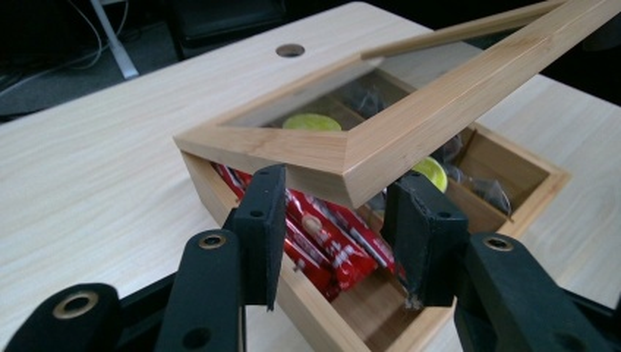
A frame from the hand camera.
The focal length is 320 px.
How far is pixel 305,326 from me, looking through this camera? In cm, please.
21.5

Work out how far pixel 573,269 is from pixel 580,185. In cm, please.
11.2

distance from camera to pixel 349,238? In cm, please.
21.4

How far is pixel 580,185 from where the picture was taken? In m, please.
0.340

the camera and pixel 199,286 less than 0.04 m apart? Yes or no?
No.

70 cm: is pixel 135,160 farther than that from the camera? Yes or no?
No.

